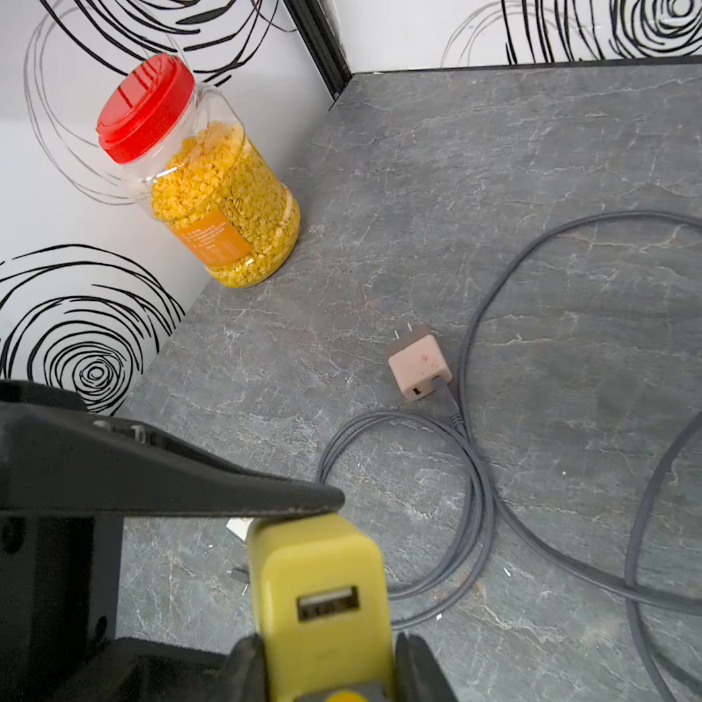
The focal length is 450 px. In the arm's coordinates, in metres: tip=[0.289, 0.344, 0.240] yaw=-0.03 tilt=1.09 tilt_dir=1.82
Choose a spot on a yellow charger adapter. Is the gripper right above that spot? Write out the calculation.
Yellow charger adapter: at (320, 595)
Going straight down, the gripper lands at: (333, 660)
Error right in the picture ≈ 0.005 m (measured parallel to the ground, though from here the point appears left of the landing spot)
Error up in the picture ≈ 0.009 m
Picture right, in the arm's axes = (cos(yaw), sin(yaw)) = (cos(-0.03), sin(-0.03)) = (1.000, -0.030)
Picture up, in the arm's axes = (-sin(yaw), cos(yaw)) = (0.030, 1.000)
Move = error right · picture right + error up · picture up = 0.005 · (1.000, -0.030) + 0.009 · (0.030, 1.000) = (0.005, 0.009) m
Target = tip + move = (0.289, 0.344) + (0.005, 0.009) = (0.294, 0.353) m
Distance to move = √(0.005² + 0.009²) = 0.010 m
Lined up (within 0.02 m)? 0.010 < 0.02, so yes
